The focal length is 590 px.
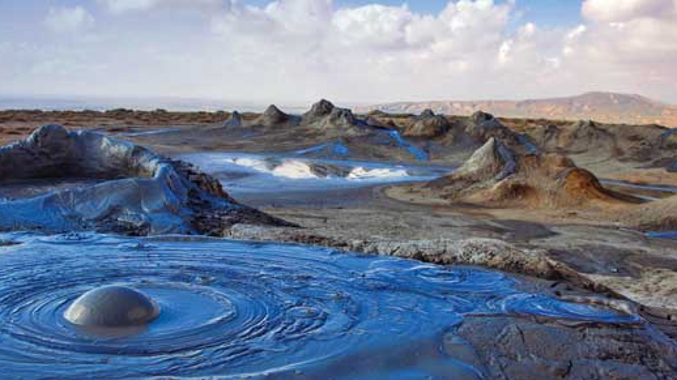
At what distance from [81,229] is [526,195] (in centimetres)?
1093

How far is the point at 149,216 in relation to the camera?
696 cm

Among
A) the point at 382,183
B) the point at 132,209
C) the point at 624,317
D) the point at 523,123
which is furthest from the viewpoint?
the point at 523,123

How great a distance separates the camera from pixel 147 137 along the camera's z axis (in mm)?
29365

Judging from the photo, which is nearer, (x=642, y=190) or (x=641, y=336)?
(x=641, y=336)

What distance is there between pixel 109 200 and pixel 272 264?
10.2 feet

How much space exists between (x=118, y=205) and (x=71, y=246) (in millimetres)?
1772

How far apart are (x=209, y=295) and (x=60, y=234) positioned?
2.50m

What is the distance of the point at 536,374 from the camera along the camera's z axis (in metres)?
3.09

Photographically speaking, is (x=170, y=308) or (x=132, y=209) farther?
(x=132, y=209)

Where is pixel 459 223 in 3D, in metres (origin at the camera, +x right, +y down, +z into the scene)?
(2.43, 0.69, 11.87)

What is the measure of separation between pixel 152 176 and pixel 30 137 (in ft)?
6.87

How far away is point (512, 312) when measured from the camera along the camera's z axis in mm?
3919

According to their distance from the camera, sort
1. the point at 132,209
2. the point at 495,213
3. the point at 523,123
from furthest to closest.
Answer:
the point at 523,123 → the point at 495,213 → the point at 132,209

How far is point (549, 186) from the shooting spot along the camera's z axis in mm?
14589

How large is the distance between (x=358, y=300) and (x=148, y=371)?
161cm

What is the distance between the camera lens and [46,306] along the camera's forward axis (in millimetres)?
3777

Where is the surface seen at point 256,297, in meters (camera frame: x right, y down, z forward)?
(-0.57, 0.75, 4.10)

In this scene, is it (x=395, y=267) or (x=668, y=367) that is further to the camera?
(x=395, y=267)

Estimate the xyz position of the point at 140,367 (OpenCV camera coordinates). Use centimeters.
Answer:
(-99, 89, 296)

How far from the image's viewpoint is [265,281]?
14.6 feet

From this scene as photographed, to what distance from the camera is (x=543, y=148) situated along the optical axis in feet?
102

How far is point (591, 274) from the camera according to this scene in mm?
8191
